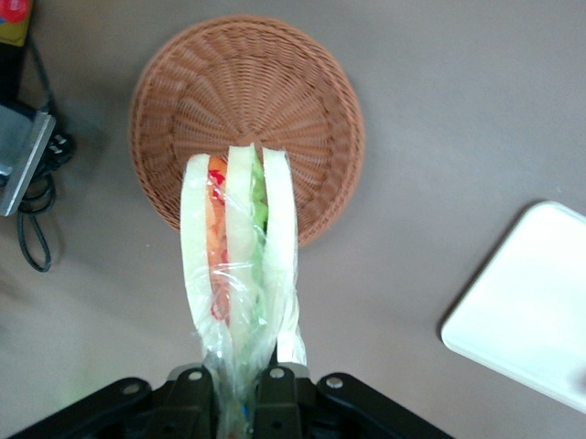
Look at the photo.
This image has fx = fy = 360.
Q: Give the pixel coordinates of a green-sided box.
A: I'd need a view that shows the green-sided box, and this one doesn't.
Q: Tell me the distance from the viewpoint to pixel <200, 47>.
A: 421 millimetres
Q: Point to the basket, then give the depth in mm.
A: <275, 92>, 455 millimetres
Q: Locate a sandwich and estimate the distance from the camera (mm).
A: <239, 266>, 121 millimetres
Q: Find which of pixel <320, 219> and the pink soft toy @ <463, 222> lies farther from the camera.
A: This photo doesn't show any pink soft toy.
